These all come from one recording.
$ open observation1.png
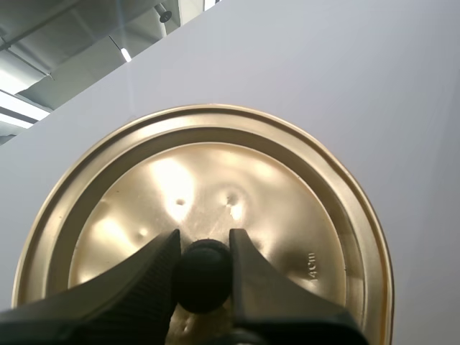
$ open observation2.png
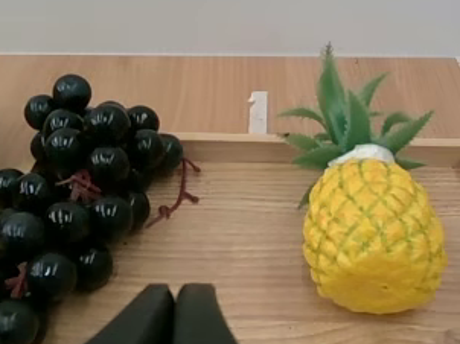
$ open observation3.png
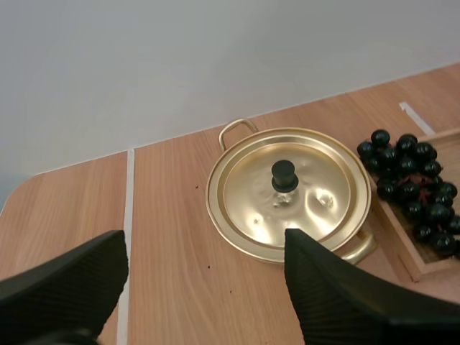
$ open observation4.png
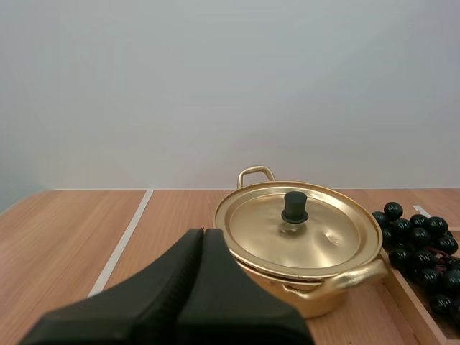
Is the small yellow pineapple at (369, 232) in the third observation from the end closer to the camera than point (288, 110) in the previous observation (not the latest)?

yep

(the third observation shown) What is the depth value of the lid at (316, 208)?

~27.2 cm

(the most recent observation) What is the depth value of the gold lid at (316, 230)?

~27.4 cm

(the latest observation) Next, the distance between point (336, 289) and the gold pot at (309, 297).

~2.8 cm

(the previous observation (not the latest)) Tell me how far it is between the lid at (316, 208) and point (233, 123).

~14.4 cm

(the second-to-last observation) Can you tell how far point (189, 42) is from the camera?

~36.0 cm

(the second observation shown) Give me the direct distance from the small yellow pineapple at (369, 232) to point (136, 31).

~31.2 cm

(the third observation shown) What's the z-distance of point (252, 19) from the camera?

~35.3 cm

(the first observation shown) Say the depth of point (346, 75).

~42.9 cm

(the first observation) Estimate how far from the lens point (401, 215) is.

~43.3 cm

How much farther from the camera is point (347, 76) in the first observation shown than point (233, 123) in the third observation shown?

8.6 cm

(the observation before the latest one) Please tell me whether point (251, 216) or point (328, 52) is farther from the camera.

point (328, 52)

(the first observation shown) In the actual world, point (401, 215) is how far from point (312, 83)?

~24.7 cm

